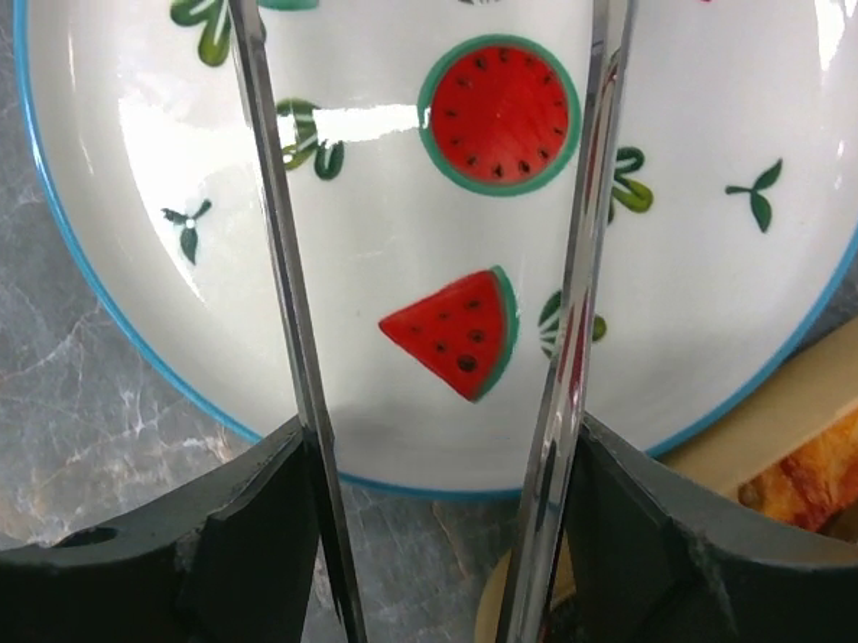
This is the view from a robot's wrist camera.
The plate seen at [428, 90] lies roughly eight centimetres from the fingertips.
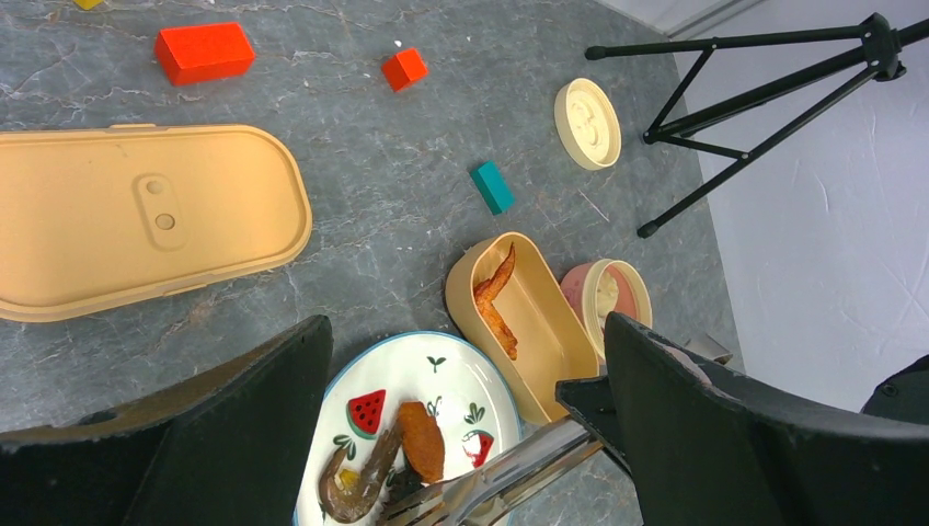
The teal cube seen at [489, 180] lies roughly thirty-three centimetres from the fingertips.
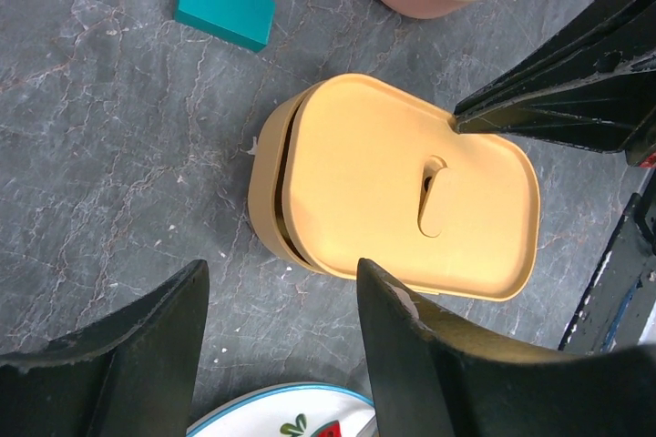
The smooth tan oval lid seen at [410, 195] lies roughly ten centimetres from the fingertips.
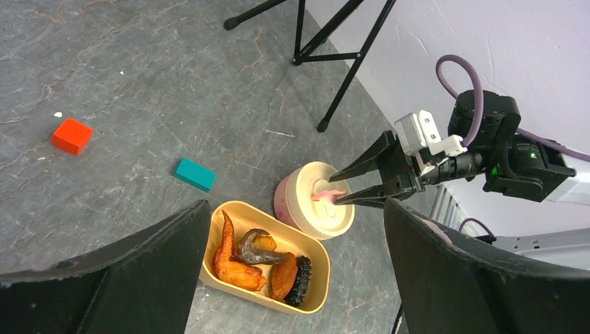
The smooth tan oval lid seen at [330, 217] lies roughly thirty centimetres from the fingertips.
